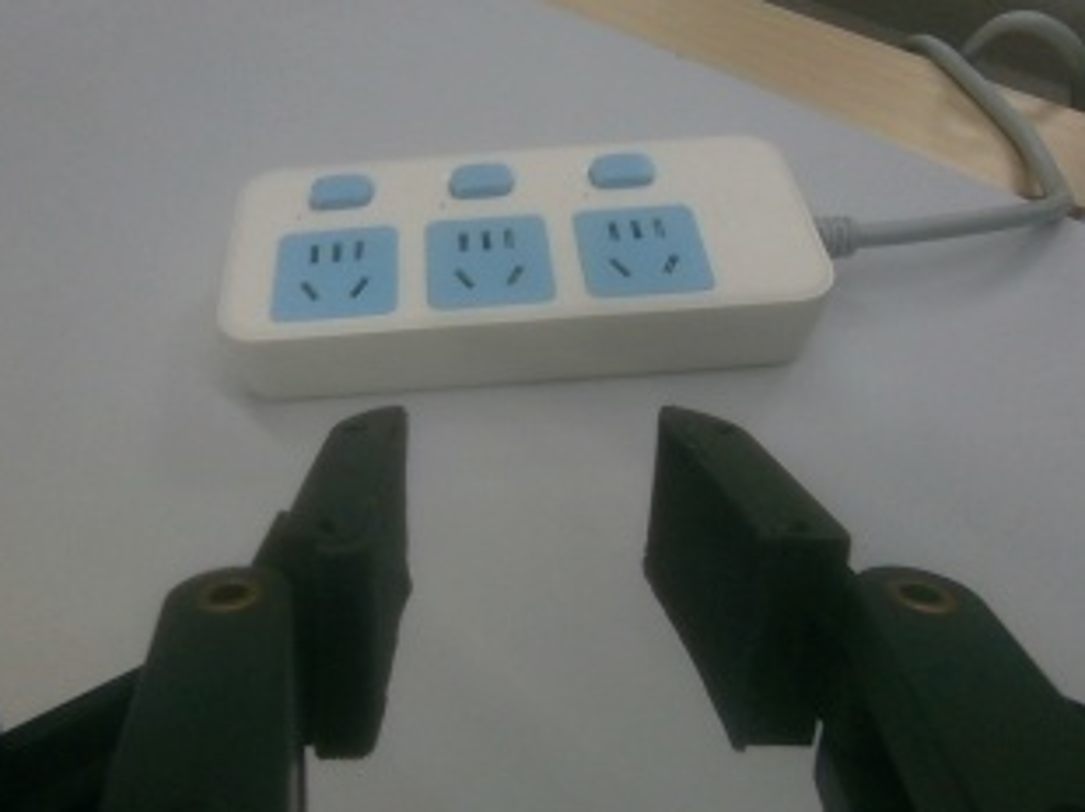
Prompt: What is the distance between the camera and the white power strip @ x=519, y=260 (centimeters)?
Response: about 20.9 cm

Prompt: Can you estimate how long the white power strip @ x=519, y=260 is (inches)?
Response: about 6.5 in

